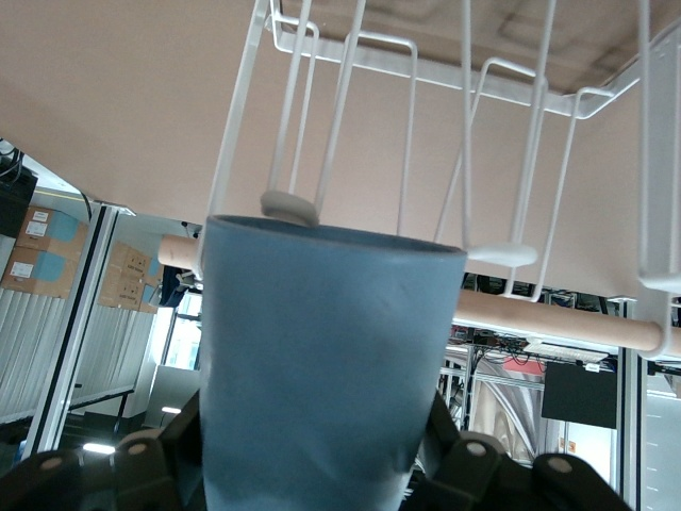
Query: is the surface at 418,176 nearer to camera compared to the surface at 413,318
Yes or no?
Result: No
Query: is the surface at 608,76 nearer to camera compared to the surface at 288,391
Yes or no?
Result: No
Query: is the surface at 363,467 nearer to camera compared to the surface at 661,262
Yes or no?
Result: Yes
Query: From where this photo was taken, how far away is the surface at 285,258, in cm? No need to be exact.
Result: 9
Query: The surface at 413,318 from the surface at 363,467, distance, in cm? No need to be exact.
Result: 4
